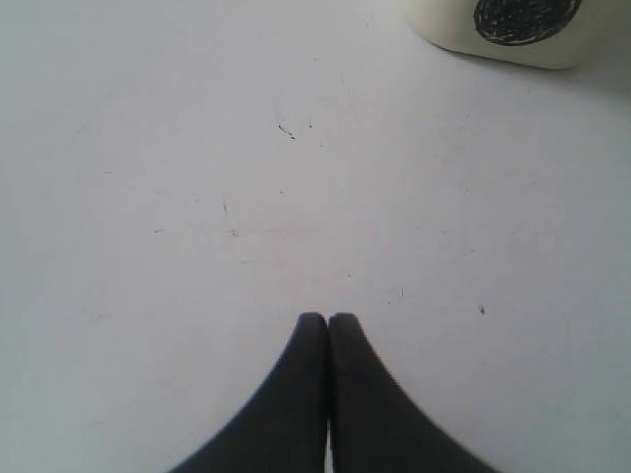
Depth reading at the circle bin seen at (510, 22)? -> Around 389 mm
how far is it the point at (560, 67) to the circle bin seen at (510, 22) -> Around 79 mm
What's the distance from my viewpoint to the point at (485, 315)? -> Around 284 mm
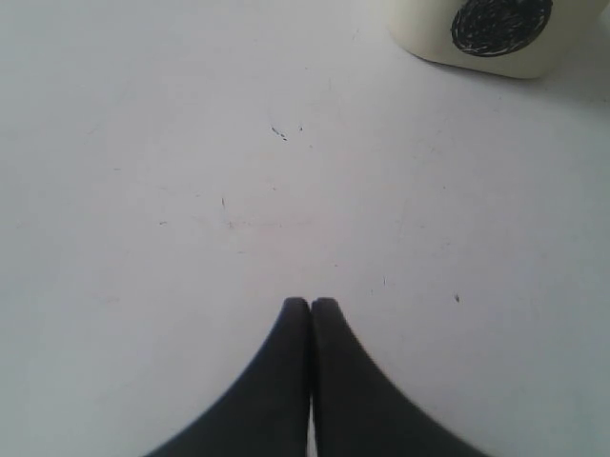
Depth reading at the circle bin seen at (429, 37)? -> Around 417 mm
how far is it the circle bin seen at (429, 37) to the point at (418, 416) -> Around 404 mm
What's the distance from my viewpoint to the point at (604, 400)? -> Around 260 mm
